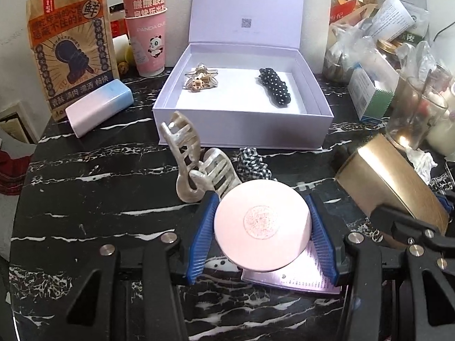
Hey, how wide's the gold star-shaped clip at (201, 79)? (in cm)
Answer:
5.4 cm
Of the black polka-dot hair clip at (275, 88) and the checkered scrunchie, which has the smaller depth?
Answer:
the checkered scrunchie
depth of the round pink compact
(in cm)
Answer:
9.6 cm
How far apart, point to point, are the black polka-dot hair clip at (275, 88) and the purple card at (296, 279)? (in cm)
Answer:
28.7 cm
